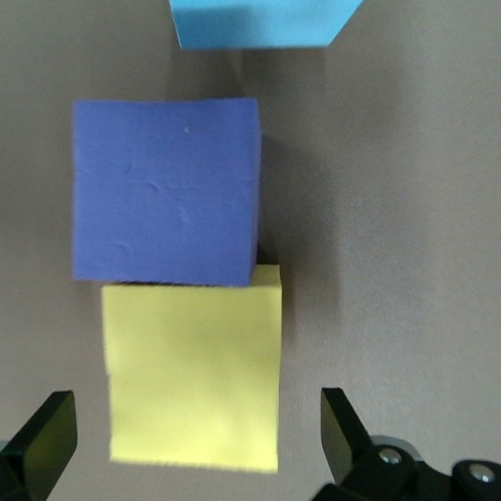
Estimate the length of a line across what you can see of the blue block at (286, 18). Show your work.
Actual span: about 6.5 cm
Edge pixels: (173, 18), (350, 18)
Span in the image = 350 - 173 = 177 px
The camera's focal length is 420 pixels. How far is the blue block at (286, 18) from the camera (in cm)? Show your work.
Distance from the camera = focal length * actual span / span in the image = 420 * 6.5 / 177 = 15.4 cm
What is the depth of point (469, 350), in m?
0.187
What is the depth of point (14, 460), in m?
0.111
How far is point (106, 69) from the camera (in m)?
0.191
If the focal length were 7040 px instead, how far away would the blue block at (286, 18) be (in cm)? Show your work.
Distance from the camera = focal length * actual span / span in the image = 7040 * 6.5 / 177 = 258.5 cm
